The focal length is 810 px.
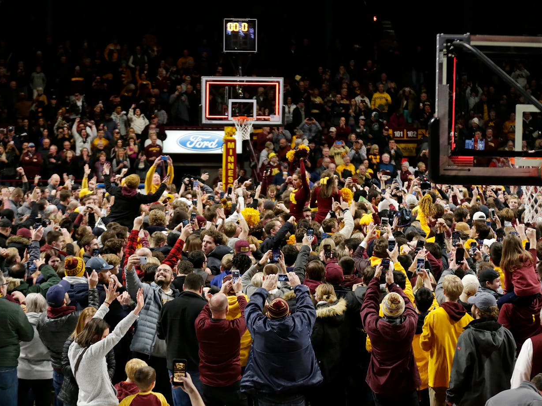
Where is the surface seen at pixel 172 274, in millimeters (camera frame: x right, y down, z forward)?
(-1077, 782, 8875)

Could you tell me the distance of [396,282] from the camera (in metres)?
7.62

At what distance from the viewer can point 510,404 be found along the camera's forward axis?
5.75 metres

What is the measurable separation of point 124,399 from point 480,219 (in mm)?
6625

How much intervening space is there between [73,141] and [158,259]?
13610 mm

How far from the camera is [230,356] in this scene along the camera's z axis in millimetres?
7400

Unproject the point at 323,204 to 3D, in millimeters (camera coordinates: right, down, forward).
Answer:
(857, 21, 13156)

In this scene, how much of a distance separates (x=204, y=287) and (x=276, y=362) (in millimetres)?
1861

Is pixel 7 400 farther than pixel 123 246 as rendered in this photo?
No

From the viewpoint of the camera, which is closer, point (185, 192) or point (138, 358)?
point (138, 358)

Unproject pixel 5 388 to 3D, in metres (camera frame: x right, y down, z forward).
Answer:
(-2.61, 1.83, 7.97)

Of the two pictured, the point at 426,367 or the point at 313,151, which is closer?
the point at 426,367

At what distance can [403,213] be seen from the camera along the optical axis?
38.0ft

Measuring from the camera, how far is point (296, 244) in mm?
9636

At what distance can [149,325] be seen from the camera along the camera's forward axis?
815cm

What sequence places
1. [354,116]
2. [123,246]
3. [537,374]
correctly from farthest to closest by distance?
[354,116] > [123,246] > [537,374]

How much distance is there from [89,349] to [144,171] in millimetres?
14151

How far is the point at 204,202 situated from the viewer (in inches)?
559

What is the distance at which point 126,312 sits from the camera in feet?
26.5

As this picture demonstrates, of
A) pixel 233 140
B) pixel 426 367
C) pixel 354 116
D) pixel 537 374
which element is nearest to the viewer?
pixel 537 374

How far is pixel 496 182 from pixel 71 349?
3944mm

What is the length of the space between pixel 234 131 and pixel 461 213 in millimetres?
9246

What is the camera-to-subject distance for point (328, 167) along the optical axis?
20121 millimetres
